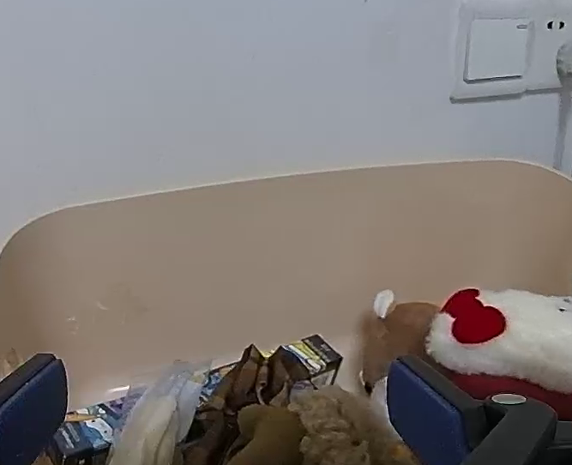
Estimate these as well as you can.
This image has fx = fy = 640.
1. Camera-to-point x=93, y=364 range?
about 33.6 cm
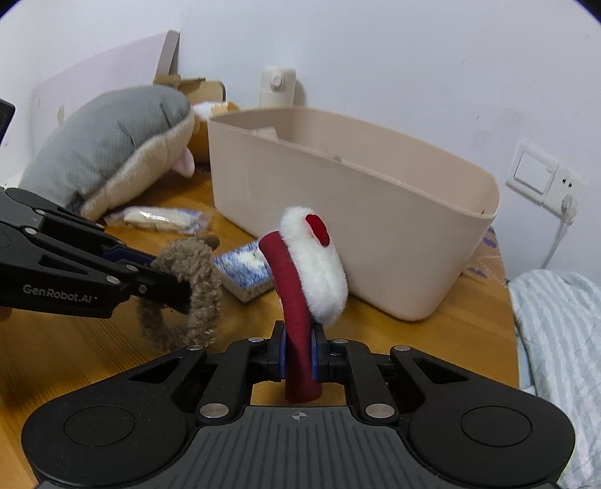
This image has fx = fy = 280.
2. Camera-to-point x=175, y=58 range?
about 53.1 cm
